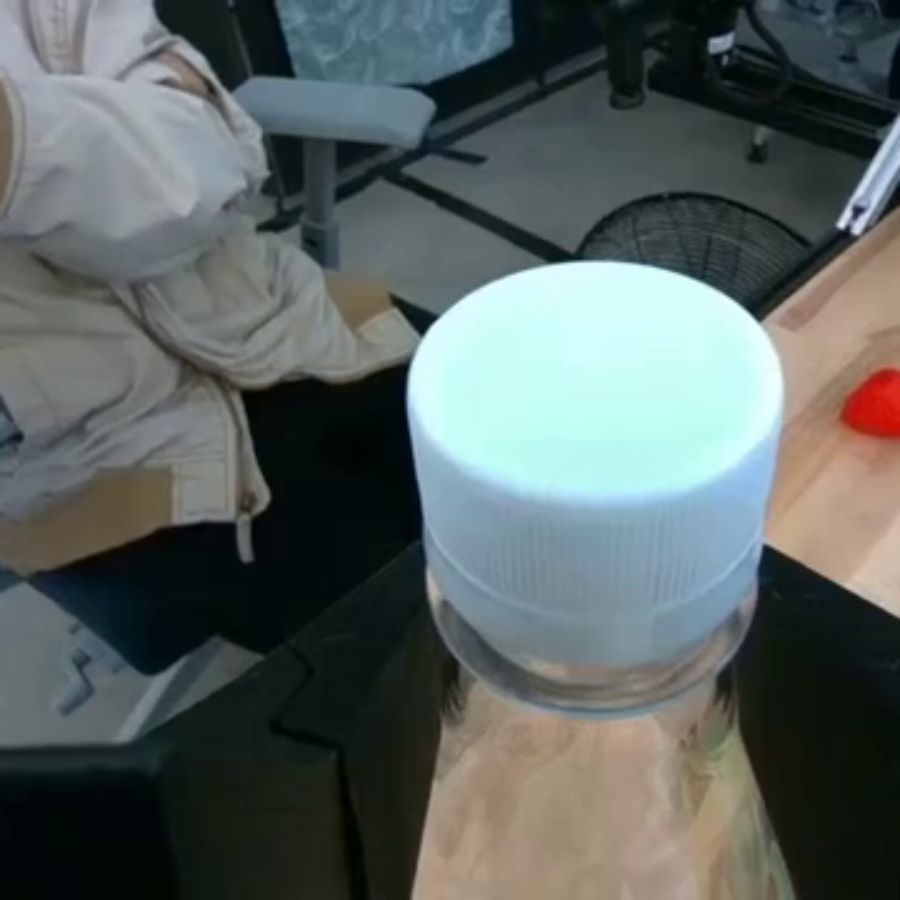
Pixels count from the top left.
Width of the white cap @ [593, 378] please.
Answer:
1.1 inches
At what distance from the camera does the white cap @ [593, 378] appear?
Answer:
2.5 inches
